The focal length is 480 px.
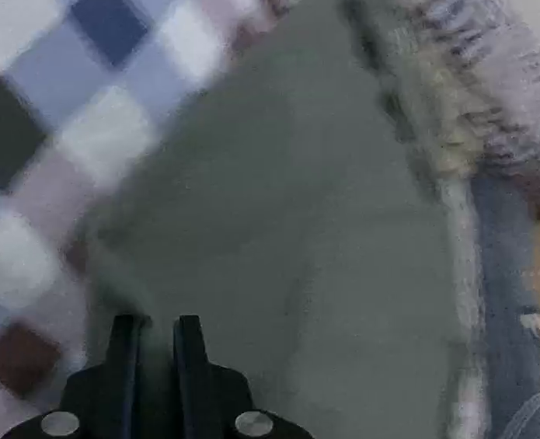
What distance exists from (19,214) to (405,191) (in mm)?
286

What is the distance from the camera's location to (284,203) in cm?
20.6

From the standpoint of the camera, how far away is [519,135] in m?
1.163

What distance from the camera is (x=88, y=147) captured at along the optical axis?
0.439ft

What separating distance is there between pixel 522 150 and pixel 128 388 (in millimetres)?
1361

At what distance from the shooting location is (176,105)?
6.17 inches

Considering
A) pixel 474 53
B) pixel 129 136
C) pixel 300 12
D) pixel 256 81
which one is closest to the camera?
pixel 129 136

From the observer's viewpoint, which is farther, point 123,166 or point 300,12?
point 300,12

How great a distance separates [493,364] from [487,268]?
0.261 m

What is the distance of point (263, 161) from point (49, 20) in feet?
0.339

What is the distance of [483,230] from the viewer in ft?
3.917

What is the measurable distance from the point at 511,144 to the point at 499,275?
1.178 ft

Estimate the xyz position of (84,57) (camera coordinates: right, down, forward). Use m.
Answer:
(-0.053, -0.049, 0.128)

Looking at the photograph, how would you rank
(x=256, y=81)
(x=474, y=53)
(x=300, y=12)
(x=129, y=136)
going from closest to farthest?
(x=129, y=136) → (x=256, y=81) → (x=300, y=12) → (x=474, y=53)

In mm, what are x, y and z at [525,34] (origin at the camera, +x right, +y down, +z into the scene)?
(810, -530, 1223)

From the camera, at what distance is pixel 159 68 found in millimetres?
149

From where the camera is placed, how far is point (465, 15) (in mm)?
946

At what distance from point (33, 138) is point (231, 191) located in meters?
0.079

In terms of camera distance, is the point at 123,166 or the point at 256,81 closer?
the point at 123,166

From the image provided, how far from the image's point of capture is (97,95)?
0.133 meters

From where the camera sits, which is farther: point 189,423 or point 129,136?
point 129,136

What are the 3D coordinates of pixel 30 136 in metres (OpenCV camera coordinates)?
(-0.065, -0.023, 0.119)

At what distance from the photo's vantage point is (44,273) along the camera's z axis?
0.126 m
